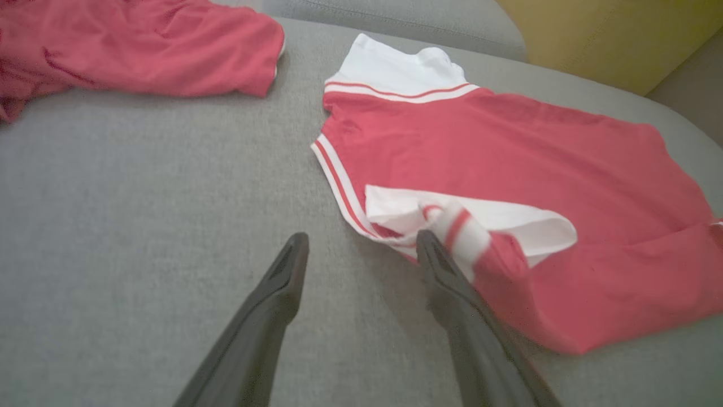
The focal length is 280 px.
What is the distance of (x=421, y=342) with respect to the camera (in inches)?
6.11

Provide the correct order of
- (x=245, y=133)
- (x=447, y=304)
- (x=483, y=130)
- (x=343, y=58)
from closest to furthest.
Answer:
(x=447, y=304), (x=245, y=133), (x=483, y=130), (x=343, y=58)

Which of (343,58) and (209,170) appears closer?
(209,170)

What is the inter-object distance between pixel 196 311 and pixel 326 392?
0.08m

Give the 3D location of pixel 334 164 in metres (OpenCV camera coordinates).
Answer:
(-0.019, -0.036, 0.192)

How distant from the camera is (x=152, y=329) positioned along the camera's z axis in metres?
0.13

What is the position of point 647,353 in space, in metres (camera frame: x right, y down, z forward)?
(0.209, 0.101, 0.188)

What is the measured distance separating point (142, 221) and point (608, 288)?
30.3 centimetres

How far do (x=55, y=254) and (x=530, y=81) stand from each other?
48.2 cm

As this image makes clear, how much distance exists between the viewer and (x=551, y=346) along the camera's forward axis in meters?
0.16

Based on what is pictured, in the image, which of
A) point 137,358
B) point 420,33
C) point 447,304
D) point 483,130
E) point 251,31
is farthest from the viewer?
point 420,33

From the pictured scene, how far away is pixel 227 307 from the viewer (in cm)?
14.1

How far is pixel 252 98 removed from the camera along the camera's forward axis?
21.9cm

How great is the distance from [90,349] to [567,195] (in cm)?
33.2

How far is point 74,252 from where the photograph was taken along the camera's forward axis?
5.41 inches

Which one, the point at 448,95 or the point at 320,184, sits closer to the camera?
the point at 320,184

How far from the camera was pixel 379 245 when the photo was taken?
0.17 meters

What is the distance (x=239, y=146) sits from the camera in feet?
0.63

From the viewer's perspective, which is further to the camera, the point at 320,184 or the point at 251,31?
the point at 251,31

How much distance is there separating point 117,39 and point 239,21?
0.302ft

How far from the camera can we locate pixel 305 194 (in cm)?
18.2

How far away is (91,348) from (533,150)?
0.34 meters

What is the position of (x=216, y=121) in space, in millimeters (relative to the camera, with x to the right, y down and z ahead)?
(-105, -68, 198)
